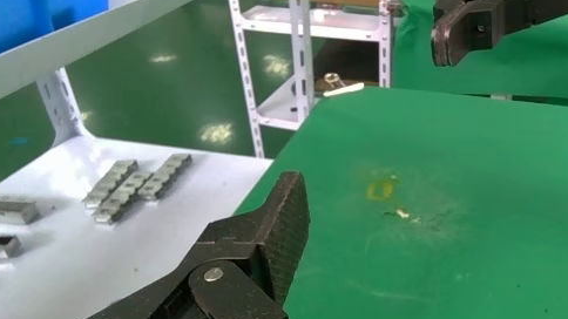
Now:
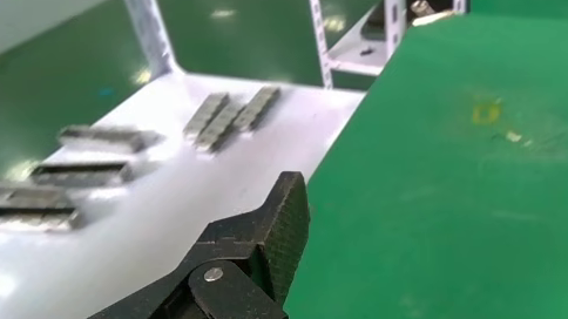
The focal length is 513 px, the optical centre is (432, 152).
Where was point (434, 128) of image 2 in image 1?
[329, 205]
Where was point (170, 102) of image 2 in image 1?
[74, 169]
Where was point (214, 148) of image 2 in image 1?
[114, 219]
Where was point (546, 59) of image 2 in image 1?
[444, 134]
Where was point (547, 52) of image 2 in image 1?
[446, 126]
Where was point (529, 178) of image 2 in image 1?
[412, 256]
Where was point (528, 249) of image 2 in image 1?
out of view
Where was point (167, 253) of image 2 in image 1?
out of view
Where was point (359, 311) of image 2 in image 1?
out of view
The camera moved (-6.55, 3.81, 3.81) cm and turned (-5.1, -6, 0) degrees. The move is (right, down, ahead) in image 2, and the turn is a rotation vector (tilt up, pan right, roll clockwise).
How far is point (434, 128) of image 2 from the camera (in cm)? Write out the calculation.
Same point in image 1: (329, 205)
Lens distortion: small
Corrected for the turn = (329, 205) rotated by (5.1, 6, 0) degrees = (384, 159)
Shift in x = 384 - 434 = -50 px
Pixels from centre = 384 - 432 = -48 px
Depth = (focal length * move right - pixels from centre * move ahead) / shift = (513 * (-6.55) - (-48) * 3.81) / (-50) = (-3360.15 - (-182.88)) / (-50) = -3177.27 / (-50) = 63.5 cm
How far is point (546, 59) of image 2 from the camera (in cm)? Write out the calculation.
Same point in image 1: (444, 134)
Lens distortion: small
Corrected for the turn = (444, 134) rotated by (5.1, 6, 0) degrees = (498, 88)
Shift in x = 498 - 546 = -48 px
Pixels from centre = 498 - 432 = 66 px
Depth = (focal length * move right - pixels from centre * move ahead) / shift = (513 * (-6.55) - 66 * 3.81) / (-48) = (-3360.15 - 251.46) / (-48) = -3611.61 / (-48) = 75.2 cm
